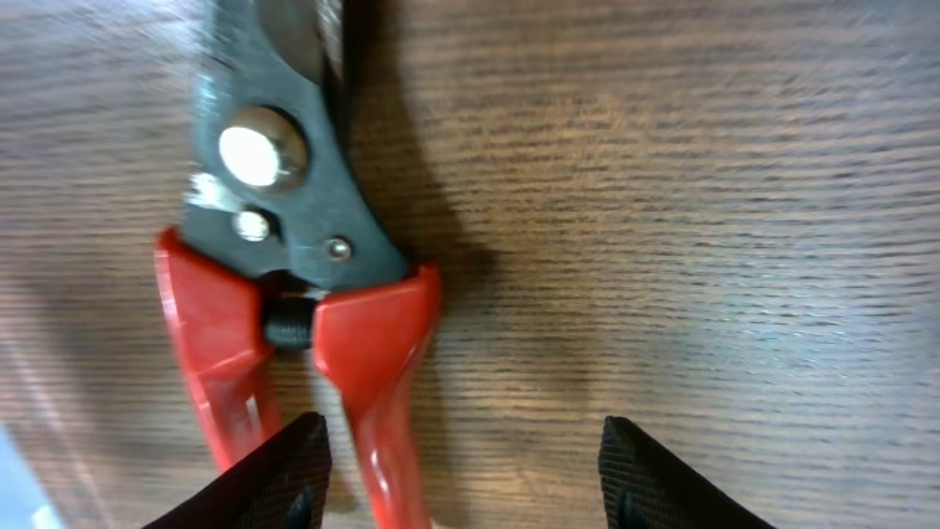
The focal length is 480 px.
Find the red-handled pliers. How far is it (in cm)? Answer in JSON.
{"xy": [285, 274], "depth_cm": 8.7}
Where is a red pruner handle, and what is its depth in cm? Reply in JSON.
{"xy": [210, 299], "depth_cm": 8.4}
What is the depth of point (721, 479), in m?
0.11
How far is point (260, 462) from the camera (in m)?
0.07
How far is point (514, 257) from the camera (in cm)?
9.1
